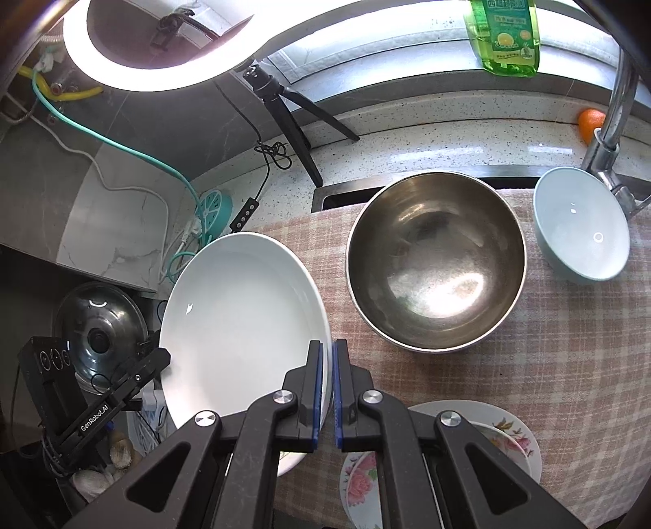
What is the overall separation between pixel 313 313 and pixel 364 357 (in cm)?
12.9

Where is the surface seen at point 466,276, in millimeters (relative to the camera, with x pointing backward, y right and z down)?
(-192, 120, -5)

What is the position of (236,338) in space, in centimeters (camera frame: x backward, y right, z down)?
(-18.7, -7.2, 4.4)

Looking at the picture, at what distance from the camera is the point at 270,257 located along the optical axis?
0.168m

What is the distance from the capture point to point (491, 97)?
0.220m

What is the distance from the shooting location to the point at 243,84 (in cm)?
27.6

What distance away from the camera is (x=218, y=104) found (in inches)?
12.36

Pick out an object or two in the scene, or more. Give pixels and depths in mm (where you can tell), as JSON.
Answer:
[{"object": "steel bowl", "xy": [435, 261], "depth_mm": 211}, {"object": "faucet", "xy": [610, 118]}, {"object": "cloth", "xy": [570, 346]}, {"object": "pale blue bowl", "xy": [580, 224]}, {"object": "white deep plate", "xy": [240, 322], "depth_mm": 188}, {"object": "pot lid", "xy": [98, 330]}]

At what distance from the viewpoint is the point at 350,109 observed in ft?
1.061

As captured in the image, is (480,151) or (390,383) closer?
(390,383)

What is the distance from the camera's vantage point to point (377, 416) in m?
0.072

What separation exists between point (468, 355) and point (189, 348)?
0.840ft

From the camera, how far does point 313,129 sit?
0.363m

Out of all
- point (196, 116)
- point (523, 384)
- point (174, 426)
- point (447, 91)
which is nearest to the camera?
point (523, 384)

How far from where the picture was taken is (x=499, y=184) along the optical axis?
241 millimetres

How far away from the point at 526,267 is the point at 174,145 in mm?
614

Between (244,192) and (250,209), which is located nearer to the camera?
(250,209)

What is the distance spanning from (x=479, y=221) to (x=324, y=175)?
10.70 inches
